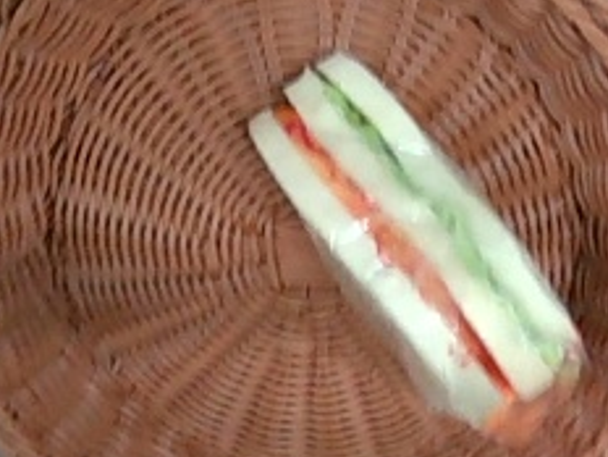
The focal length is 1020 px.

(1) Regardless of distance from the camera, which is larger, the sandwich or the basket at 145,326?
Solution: The basket
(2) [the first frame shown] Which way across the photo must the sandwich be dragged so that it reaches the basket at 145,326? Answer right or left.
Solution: Left
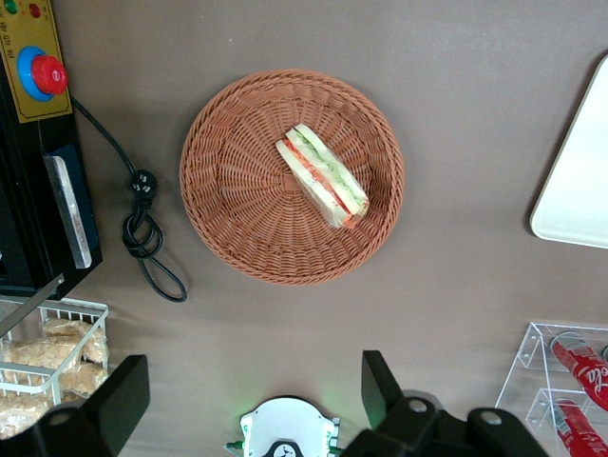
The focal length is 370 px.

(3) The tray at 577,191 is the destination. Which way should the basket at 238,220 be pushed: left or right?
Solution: Right
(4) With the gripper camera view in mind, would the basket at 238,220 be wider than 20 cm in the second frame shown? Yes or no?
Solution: Yes
